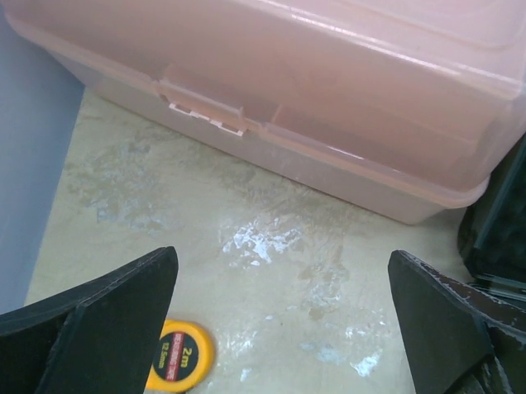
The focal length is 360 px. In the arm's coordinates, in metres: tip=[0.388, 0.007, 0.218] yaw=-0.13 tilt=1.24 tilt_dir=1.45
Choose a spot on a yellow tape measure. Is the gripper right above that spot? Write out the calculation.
Yellow tape measure: pixel (184, 357)
Spot straight below the gripper: (294, 307)
Gap right in the image ≈ -0.092 m
Gap up in the image ≈ -0.043 m
Image right, in the arm's axes = (cos(yaw), sin(yaw)) = (cos(-0.13), sin(-0.13)) = (0.992, -0.130)
Image up, in the arm's axes = (-sin(yaw), cos(yaw)) = (0.130, 0.992)
Move = gap right × image right + gap up × image up = -0.092 × (0.992, -0.130) + (-0.043) × (0.130, 0.992) = (-0.097, -0.031) m
Goal = tip + move = (0.388, 0.007) + (-0.097, -0.031) = (0.291, -0.024) m
Length of the move = √((-0.097)² + (-0.031)²) = 0.102 m
Lined up (within 0.02 m)? 0.102 ≥ 0.02, so no
